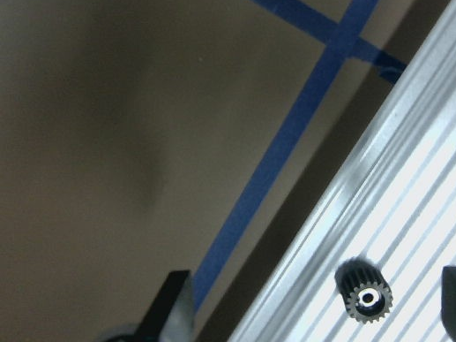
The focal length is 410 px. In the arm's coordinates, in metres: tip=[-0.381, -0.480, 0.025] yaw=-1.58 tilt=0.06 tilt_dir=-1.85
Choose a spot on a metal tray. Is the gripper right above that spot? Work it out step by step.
Metal tray: pixel (452, 178)
Going straight down, the gripper lands at: (307, 251)
Gap right in the picture ~ 0.066 m
Gap up in the picture ~ 0.032 m
Picture right, in the arm's axes = (cos(yaw), sin(yaw)) = (cos(-1.58), sin(-1.58)) = (-0.009, -1.000)
Picture up, in the arm's axes = (-sin(yaw), cos(yaw)) = (1.000, -0.009)
Move = gap right * picture right + gap up * picture up = 0.066 * (-0.009, -1.000) + 0.032 * (1.000, -0.009) = (0.031, -0.066) m
New position = tip + move = (-0.381, -0.480) + (0.031, -0.066) = (-0.350, -0.546) m
Length of the move = sqrt(0.031**2 + (-0.066)**2) = 0.073 m
Lined up (within 0.02 m)? 0.073 >= 0.02, so no
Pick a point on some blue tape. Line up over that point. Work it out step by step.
Blue tape: pixel (277, 1)
Going straight down, the gripper lands at: (307, 251)
Gap right in the picture ~ -0.011 m
Gap up in the picture ~ 0.110 m
Picture right, in the arm's axes = (cos(yaw), sin(yaw)) = (cos(-1.58), sin(-1.58)) = (-0.009, -1.000)
Picture up, in the arm's axes = (-sin(yaw), cos(yaw)) = (1.000, -0.009)
Move = gap right * picture right + gap up * picture up = -0.011 * (-0.009, -1.000) + 0.110 * (1.000, -0.009) = (0.110, 0.010) m
New position = tip + move = (-0.381, -0.480) + (0.110, 0.010) = (-0.271, -0.470) m
Length of the move = sqrt(0.110**2 + 0.010**2) = 0.110 m
Lined up before moving (within 0.02 m)? 0.110 >= 0.02, so no
